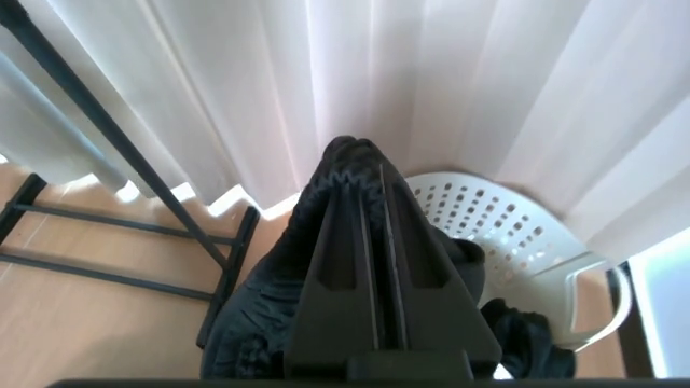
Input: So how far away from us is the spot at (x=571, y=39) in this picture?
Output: 0.450 m.
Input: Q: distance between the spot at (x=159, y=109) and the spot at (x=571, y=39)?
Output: 0.762 m.
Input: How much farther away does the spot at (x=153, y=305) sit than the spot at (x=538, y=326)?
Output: 0.379 m.
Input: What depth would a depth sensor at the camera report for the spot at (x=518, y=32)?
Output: 0.462 m.
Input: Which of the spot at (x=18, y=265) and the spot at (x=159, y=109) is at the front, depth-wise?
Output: The spot at (x=159, y=109).
